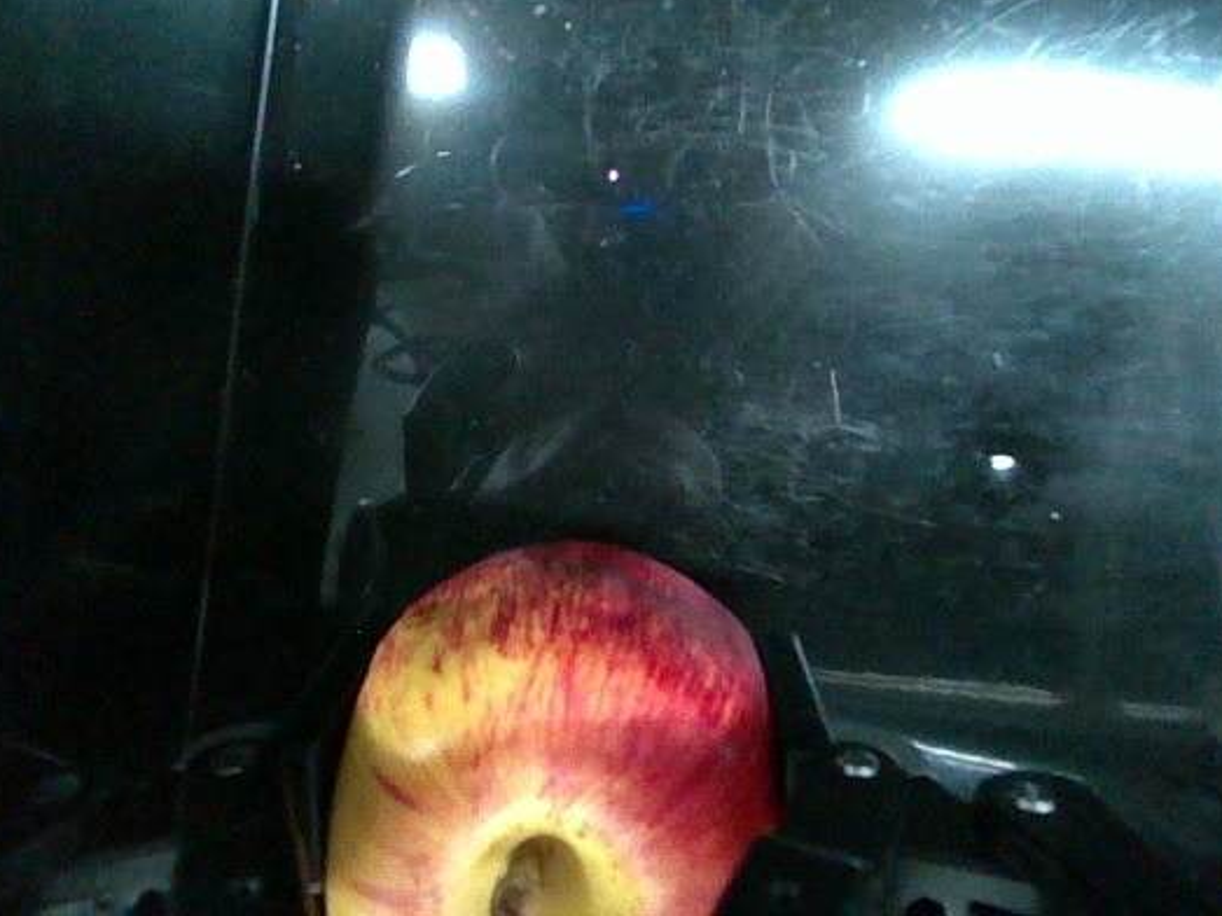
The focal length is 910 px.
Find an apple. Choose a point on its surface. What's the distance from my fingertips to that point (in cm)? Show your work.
Where the fingertips would meet: pixel (569, 707), depth ~ 16.4 cm
Apple: pixel (559, 753), depth ~ 11.5 cm
Ahead = object depth - fingertip depth = 11.5 - 16.4 = -4.9 cm
Right of the fingertips ~ 0.2 cm
Down from the fingertips ~ -1.3 cm
Total distance = sqrt(ahead**2 + right**2 + down**2) = sqrt((-4.9)**2 + 0.2**2 + (-1.3)**2) = 5.1 cm
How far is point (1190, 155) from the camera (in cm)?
15.8
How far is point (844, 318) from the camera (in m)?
0.17
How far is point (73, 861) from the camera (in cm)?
10.1
